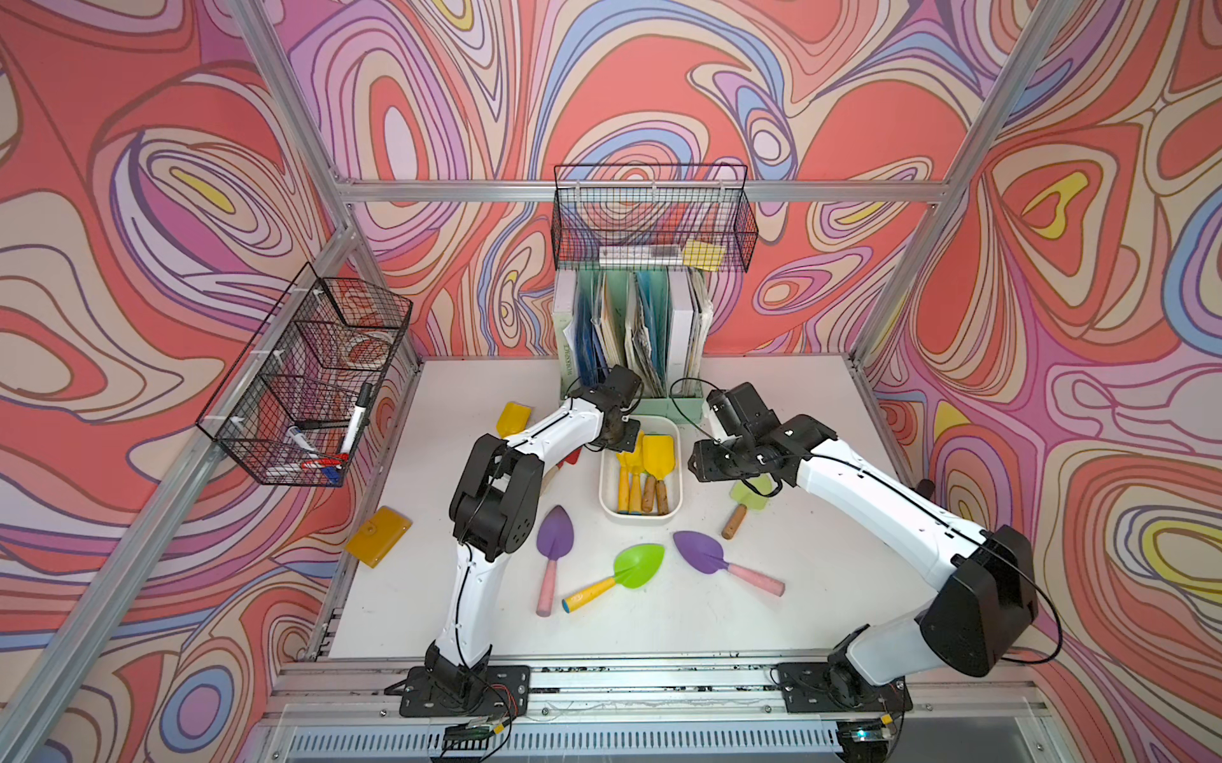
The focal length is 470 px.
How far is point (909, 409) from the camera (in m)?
1.065
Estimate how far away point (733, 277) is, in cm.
110.0
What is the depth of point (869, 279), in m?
1.100
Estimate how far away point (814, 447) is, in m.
0.556
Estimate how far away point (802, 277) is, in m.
1.092
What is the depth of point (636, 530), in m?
0.926
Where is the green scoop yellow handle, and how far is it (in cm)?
(634, 567), 87.8 cm
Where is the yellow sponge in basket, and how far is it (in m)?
(699, 254), 0.927 m
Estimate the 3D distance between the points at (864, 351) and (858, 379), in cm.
7.6
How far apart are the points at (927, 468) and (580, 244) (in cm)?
89.8
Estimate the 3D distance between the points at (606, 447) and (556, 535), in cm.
19.9
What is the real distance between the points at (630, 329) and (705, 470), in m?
0.358
